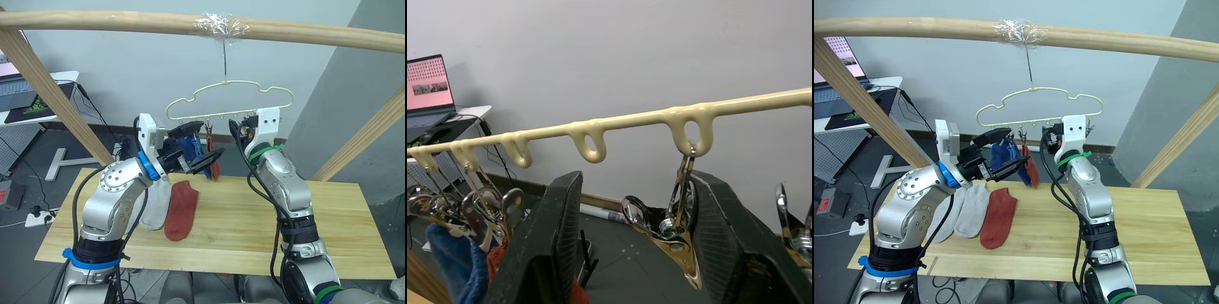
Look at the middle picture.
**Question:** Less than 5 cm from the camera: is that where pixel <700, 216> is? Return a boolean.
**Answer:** false

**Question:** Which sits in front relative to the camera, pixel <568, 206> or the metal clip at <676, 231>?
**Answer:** pixel <568, 206>

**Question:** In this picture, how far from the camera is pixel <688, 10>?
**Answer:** ~62.9 cm

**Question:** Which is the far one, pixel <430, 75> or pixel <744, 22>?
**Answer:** pixel <430, 75>

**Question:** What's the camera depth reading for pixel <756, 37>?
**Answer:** ~60.3 cm

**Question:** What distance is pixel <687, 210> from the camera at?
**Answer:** ~10.5 cm

